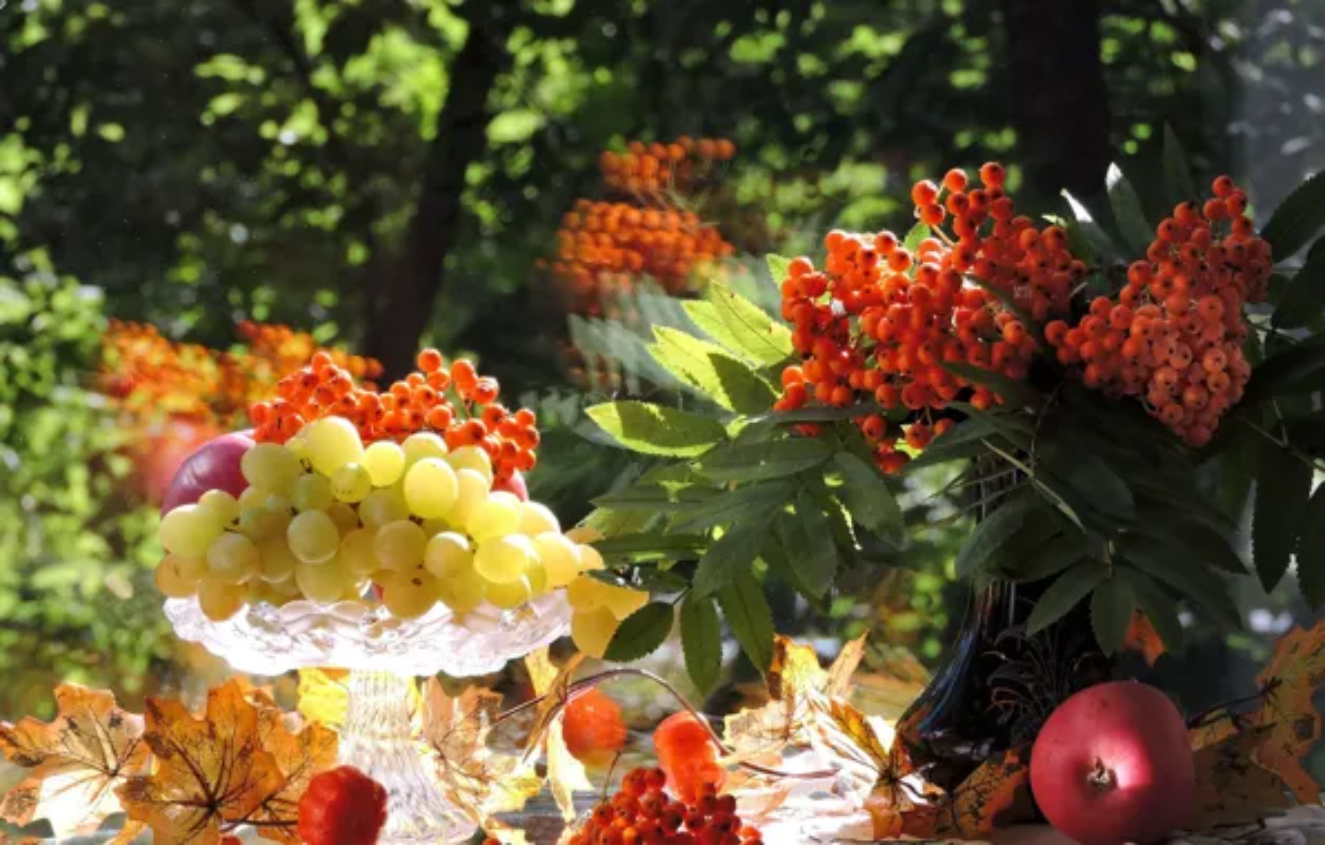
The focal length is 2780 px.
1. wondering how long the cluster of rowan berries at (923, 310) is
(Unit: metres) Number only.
0.14
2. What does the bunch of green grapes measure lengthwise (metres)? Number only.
0.21
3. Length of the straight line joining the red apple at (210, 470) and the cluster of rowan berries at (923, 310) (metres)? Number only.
0.35
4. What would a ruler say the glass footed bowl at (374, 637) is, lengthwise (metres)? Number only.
0.17
